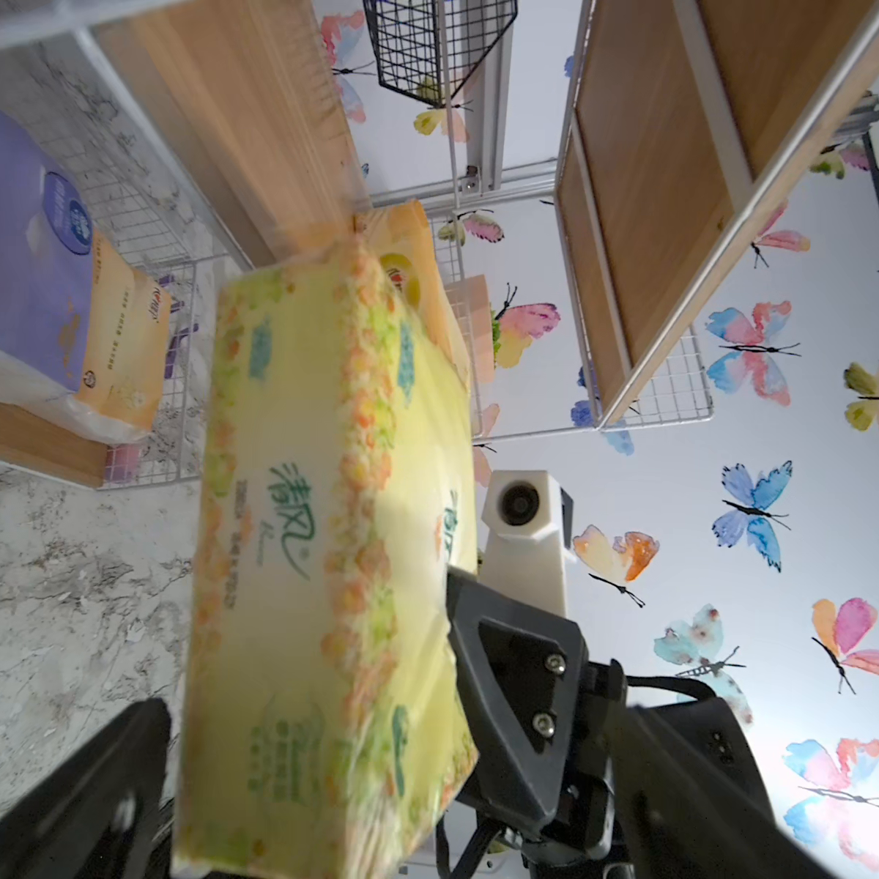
The distance from the fingertips to the yellow-green pack at (329, 755) is 1.6 cm.
